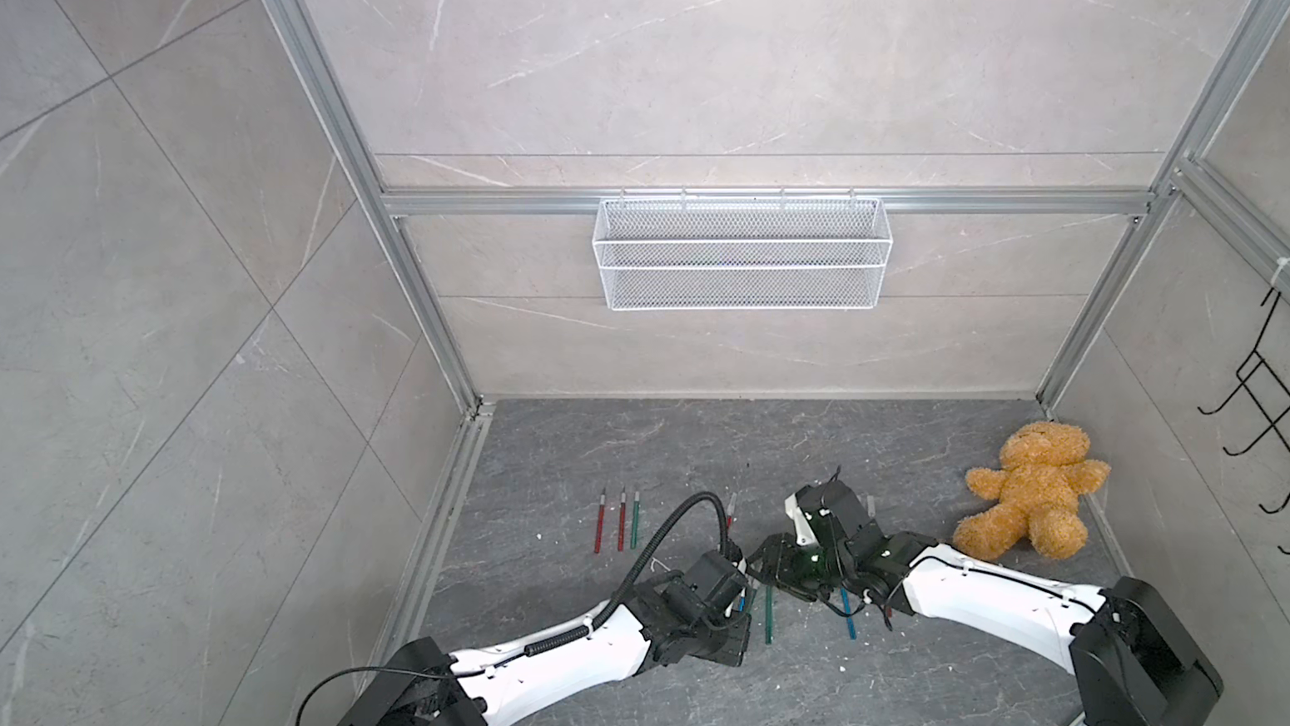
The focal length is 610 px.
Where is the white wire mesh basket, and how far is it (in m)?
(648, 263), 0.896 m
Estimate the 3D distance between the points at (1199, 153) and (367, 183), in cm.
121.1
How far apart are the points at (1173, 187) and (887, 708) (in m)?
0.87
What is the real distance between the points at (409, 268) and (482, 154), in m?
0.24
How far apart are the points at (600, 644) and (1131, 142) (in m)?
1.01
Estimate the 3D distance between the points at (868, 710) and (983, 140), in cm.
83.4
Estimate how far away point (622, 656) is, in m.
0.56
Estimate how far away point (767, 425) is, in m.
1.19
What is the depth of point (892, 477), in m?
1.11
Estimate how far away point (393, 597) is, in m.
1.01
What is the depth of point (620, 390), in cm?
126.7
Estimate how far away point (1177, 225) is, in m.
0.93
